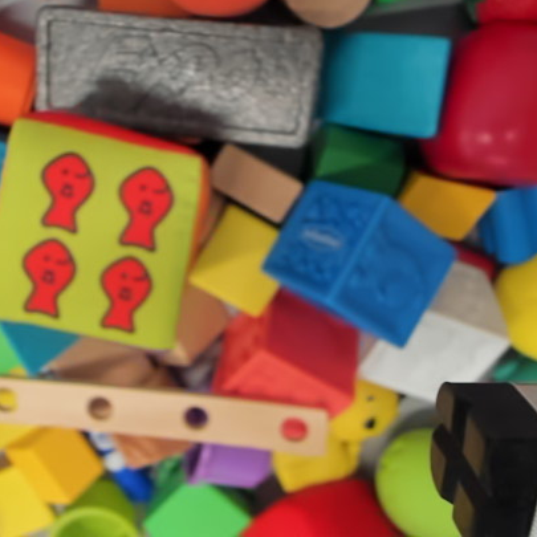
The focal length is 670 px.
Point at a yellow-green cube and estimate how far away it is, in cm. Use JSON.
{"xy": [96, 232], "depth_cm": 25.4}
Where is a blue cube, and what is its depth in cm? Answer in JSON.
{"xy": [369, 256], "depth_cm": 28.9}
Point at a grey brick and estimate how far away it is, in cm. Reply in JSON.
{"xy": [183, 73], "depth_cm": 29.5}
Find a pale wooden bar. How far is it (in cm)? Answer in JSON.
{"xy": [96, 407], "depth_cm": 35.6}
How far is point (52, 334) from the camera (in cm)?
33.8
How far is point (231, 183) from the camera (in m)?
0.326
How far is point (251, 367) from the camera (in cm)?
33.0
